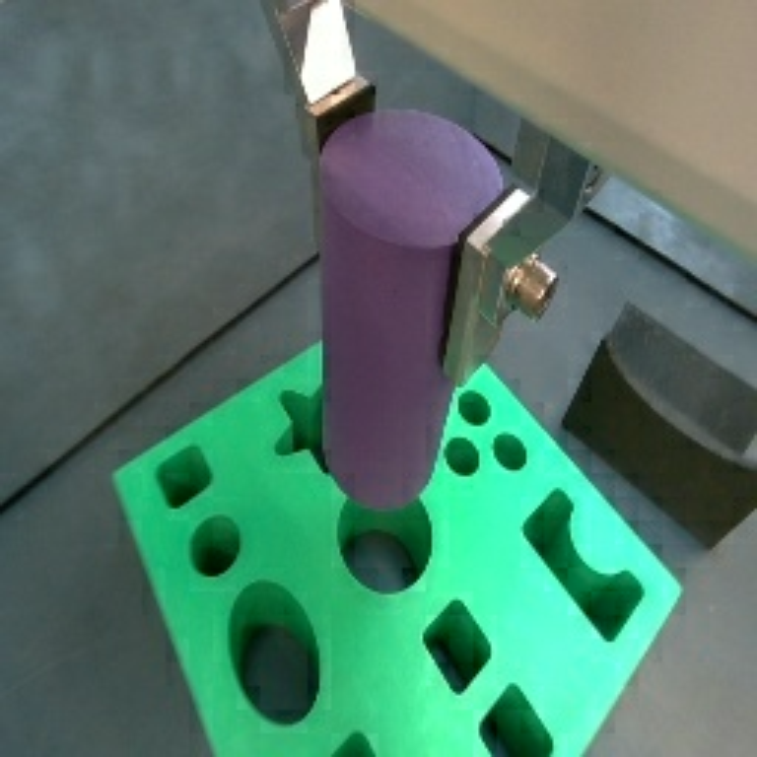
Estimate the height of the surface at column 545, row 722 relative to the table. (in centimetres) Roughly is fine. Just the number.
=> 5
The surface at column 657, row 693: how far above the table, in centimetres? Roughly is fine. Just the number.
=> 0
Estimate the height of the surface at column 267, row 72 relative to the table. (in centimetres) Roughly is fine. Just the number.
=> 10
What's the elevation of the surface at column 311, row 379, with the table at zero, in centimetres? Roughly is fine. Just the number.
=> 5
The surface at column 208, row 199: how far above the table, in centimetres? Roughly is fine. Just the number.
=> 6
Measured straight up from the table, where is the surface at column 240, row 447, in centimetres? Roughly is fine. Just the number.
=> 5
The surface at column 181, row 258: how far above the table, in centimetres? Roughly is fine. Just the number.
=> 4
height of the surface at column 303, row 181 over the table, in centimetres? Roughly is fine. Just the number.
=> 4
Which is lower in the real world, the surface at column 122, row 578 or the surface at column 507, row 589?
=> surface at column 122, row 578
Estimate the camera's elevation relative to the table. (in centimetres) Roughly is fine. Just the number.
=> 28
